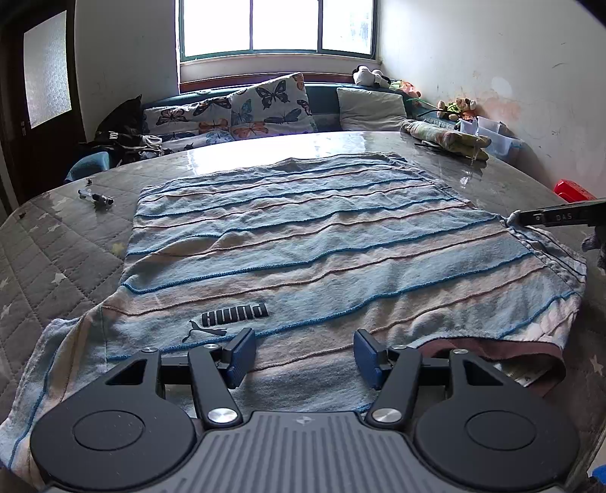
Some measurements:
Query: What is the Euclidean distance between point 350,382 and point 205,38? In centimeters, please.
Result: 296 cm
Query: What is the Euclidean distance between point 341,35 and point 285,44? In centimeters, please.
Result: 64 cm
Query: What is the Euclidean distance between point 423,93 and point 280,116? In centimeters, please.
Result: 144 cm
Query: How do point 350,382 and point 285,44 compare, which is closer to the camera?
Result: point 350,382
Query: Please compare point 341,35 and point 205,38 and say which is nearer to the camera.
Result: point 205,38
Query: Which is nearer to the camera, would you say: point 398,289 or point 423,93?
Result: point 398,289
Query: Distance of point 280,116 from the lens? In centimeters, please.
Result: 172 cm
